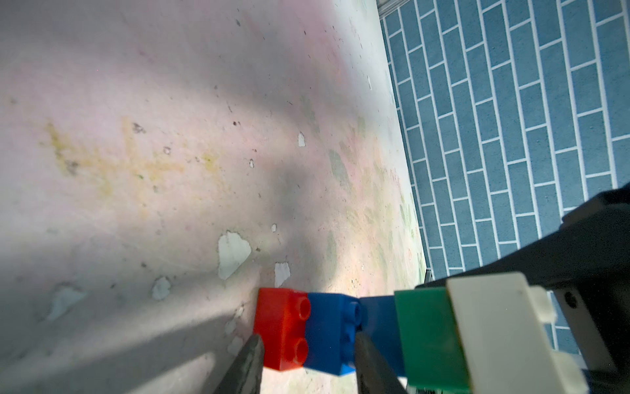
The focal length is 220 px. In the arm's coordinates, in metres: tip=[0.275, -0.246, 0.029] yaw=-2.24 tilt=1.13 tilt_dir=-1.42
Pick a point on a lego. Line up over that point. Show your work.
Lego: at (426, 334)
Going straight down, the gripper lands at: (308, 336)
Offset right in the image ≈ 0.008 m
Offset up in the image ≈ 0.005 m
Image right, in the arm's axes = (cos(yaw), sin(yaw)) = (cos(-2.24), sin(-2.24)) = (-0.620, -0.784)
Image up, in the arm's axes = (-sin(yaw), cos(yaw)) = (0.784, -0.620)
Move = offset right × image right + offset up × image up = 0.008 × (-0.620, -0.784) + 0.005 × (0.784, -0.620) = (-0.001, -0.009) m
Target = tip + move = (0.275, -0.246) + (-0.001, -0.009) = (0.274, -0.255) m
Distance to move = √((-0.001)² + (-0.009)²) = 0.009 m
Lined up before the move (within 0.02 m)? 0.009 < 0.02, so yes
